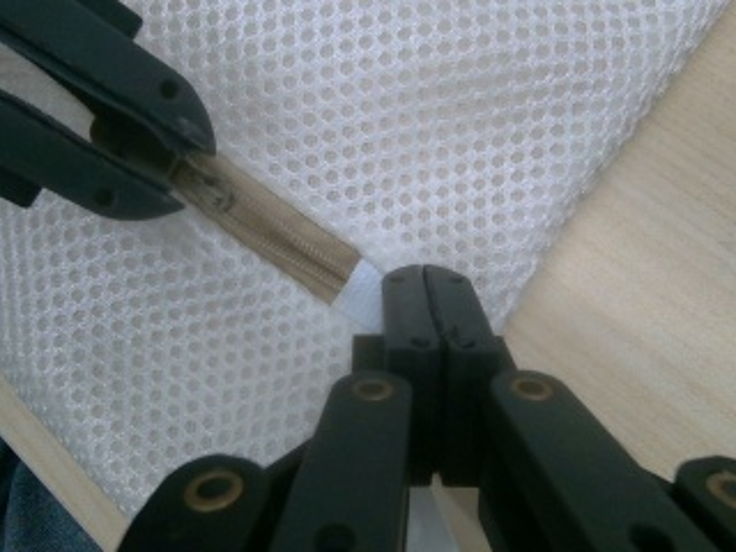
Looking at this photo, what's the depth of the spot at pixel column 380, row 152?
110 millimetres
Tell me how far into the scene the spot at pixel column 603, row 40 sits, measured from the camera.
106 millimetres
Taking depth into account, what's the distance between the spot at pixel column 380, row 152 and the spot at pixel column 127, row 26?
53 millimetres
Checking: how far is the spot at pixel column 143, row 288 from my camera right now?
114 millimetres
